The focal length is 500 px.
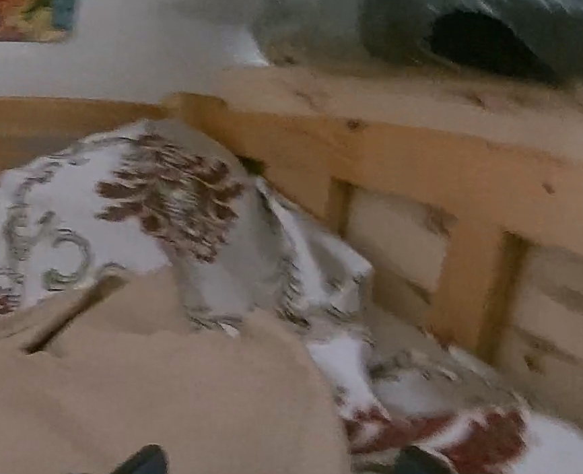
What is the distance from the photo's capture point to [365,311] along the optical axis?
34.2cm

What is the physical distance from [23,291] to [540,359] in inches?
15.46

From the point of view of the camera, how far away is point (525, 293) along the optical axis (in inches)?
12.53

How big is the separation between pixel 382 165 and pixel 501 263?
136mm

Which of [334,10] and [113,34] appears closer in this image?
[334,10]

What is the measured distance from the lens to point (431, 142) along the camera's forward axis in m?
0.37

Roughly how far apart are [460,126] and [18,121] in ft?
1.75

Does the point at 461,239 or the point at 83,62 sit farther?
the point at 83,62

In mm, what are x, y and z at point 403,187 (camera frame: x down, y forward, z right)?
(-40, 384, 86)

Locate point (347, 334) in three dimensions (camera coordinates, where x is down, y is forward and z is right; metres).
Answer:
(0.054, 0.273, 0.031)

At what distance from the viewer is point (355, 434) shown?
0.17 metres

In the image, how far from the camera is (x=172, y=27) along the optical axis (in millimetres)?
723

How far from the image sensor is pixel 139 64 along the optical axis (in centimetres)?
71.2

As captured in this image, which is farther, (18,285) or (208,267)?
(208,267)

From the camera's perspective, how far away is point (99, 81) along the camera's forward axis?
68.7 centimetres

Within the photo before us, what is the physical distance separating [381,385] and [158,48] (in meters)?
0.64

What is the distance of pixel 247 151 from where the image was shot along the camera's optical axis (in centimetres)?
59.2

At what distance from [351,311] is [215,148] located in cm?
31.2

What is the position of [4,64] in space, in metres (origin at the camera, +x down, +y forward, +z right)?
(-0.266, 0.605, -0.400)

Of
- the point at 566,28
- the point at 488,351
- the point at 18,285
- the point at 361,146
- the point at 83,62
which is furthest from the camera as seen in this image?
the point at 83,62

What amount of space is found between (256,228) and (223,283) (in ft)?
0.28

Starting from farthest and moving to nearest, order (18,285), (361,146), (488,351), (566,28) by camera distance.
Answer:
(361,146) > (18,285) > (488,351) > (566,28)

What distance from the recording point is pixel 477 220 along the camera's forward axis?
1.065 ft
